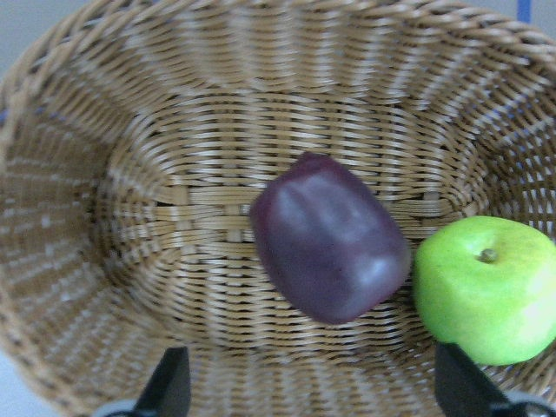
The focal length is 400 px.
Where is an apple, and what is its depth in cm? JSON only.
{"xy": [485, 275], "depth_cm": 21.2}
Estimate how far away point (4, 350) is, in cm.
18.7
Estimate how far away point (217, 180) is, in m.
0.25
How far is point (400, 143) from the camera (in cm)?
26.5
